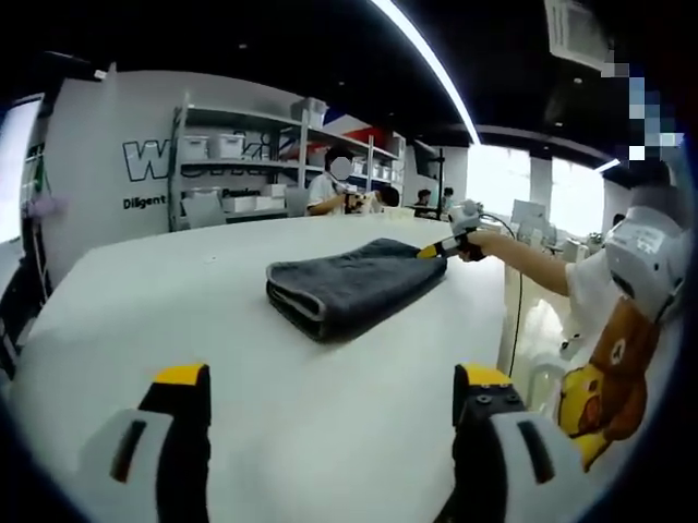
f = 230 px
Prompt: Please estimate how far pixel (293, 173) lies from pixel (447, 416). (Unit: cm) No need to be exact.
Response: About 329 cm

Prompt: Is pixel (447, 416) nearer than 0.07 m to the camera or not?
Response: Nope

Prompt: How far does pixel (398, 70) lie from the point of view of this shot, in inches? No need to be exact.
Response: About 99 in

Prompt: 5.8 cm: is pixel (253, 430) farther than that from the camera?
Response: Yep

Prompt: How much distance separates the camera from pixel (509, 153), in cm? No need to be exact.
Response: About 408 cm

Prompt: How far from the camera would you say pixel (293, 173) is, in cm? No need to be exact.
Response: About 302 cm

